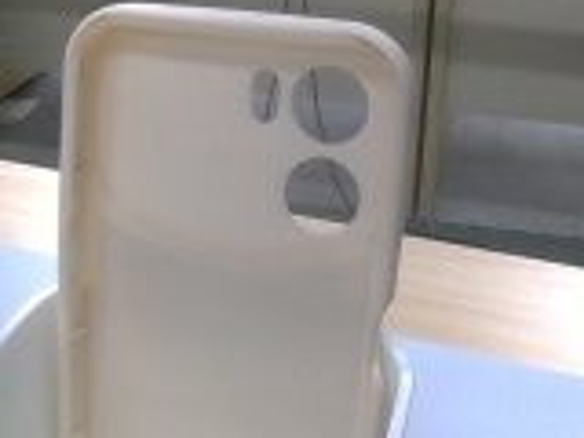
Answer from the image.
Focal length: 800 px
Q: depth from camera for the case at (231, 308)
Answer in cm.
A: Looks like 19.6 cm.
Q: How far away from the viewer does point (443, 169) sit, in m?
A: Point (443, 169) sits about 1.696 m away.
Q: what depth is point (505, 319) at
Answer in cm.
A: Approximately 37.1 cm.
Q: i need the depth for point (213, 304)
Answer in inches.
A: 7.8 in, roughly.
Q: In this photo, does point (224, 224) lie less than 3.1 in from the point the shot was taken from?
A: no
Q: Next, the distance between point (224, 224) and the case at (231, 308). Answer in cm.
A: Best guess: 2.2 cm.
